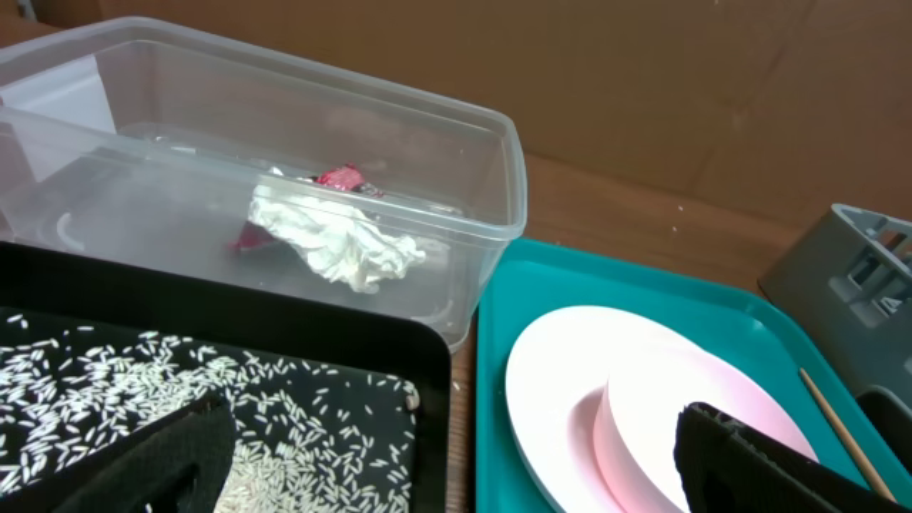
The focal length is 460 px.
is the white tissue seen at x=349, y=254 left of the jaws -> yes
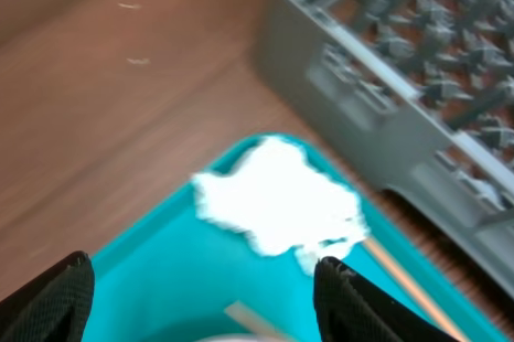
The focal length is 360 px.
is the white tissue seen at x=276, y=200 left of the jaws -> no
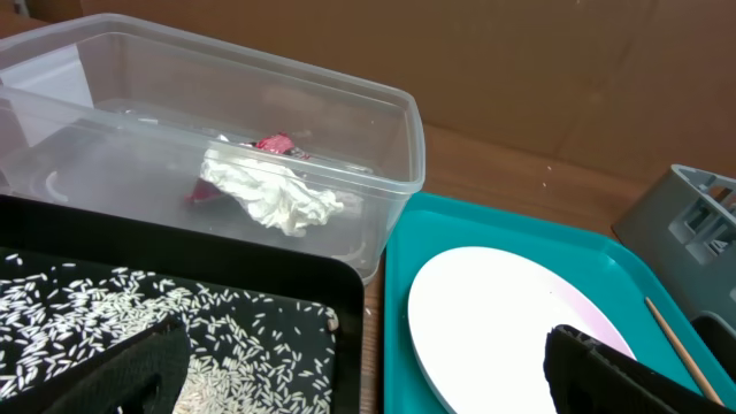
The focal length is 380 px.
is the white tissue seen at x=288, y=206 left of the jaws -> yes
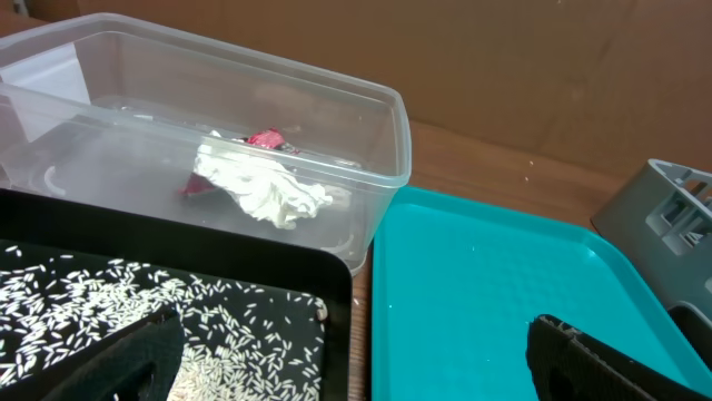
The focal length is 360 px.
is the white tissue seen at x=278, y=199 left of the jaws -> yes
